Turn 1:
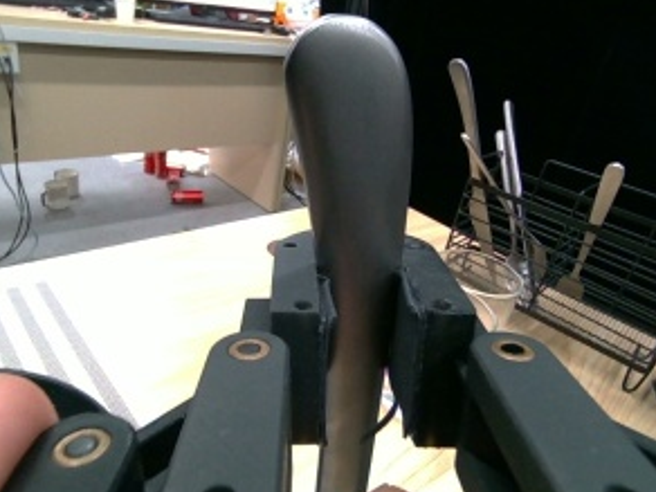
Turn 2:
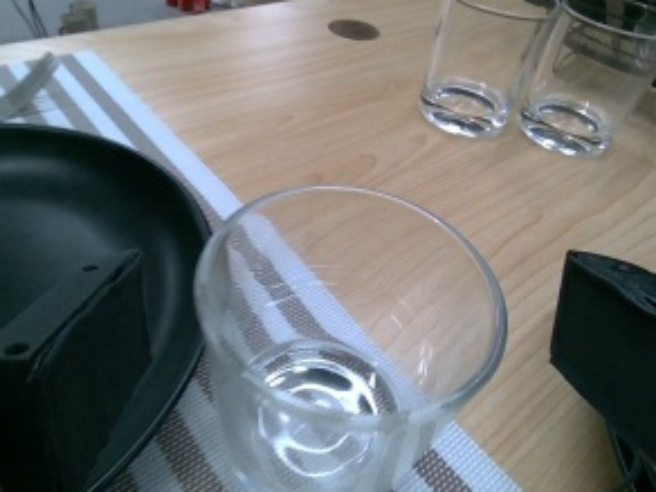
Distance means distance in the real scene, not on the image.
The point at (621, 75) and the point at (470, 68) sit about 0.09 m from each other.
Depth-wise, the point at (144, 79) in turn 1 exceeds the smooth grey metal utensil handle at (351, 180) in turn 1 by 1.49 m.
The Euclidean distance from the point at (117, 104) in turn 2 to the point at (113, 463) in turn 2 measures 0.26 m.
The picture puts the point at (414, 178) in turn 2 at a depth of 0.30 m.
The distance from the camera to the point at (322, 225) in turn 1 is 0.09 m.
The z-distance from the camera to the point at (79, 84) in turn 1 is 1.44 m.
